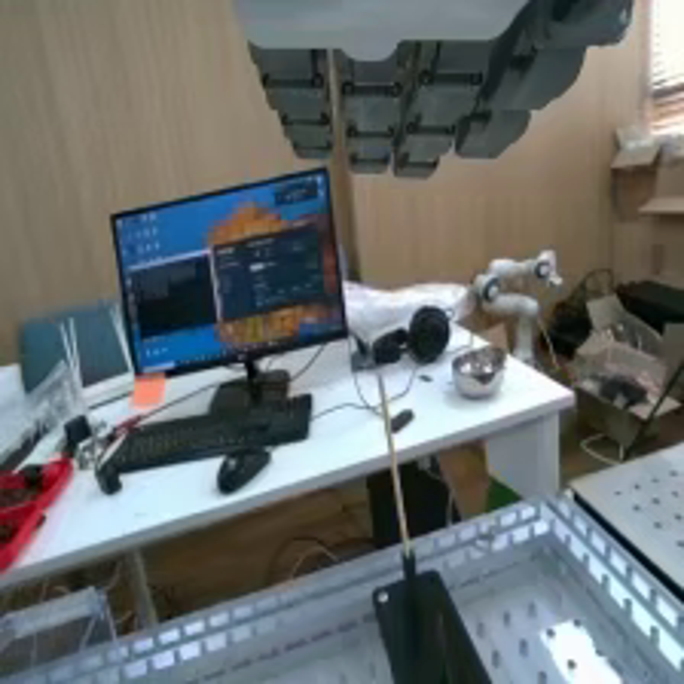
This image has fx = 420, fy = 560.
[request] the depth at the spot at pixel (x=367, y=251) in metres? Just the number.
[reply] 2.65
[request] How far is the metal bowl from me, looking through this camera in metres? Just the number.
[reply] 0.87
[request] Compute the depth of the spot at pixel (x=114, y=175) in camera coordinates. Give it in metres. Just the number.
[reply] 2.52
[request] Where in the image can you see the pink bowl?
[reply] Not in view.
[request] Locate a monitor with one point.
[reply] (x=230, y=282)
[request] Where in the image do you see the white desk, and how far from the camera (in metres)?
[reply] (x=343, y=444), 0.82 m
